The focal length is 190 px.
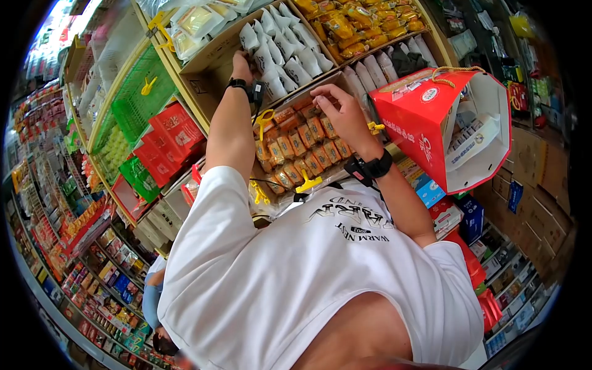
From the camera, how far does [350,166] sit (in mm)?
376

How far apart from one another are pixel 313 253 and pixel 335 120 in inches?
9.05

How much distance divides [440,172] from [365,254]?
0.216 m

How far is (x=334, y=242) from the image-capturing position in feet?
0.799

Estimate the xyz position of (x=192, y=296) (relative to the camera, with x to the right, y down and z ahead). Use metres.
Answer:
(-0.098, 0.108, 0.139)

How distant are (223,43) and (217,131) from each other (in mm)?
381

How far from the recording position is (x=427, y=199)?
1.096 meters

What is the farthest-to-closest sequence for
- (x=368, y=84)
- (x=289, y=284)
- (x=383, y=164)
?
(x=368, y=84), (x=383, y=164), (x=289, y=284)

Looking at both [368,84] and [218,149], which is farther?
[368,84]

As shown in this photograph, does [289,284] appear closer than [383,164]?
Yes

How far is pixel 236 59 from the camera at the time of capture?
1.367ft

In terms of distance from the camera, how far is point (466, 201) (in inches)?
41.08

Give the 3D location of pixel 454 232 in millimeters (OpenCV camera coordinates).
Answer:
(1278, 407, 1106)

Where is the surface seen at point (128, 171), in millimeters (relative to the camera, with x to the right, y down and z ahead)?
(-664, -40, 536)

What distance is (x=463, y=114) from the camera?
0.276 m

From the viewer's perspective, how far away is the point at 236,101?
0.346 meters

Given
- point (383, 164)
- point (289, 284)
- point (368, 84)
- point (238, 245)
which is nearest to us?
point (289, 284)

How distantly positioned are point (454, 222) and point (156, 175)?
1.789 m

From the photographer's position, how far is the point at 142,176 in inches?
23.19

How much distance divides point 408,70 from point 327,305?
667mm

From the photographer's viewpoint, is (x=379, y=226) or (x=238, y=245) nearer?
(x=238, y=245)

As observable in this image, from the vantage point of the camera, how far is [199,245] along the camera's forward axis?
190 millimetres

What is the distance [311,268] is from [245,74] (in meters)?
0.475
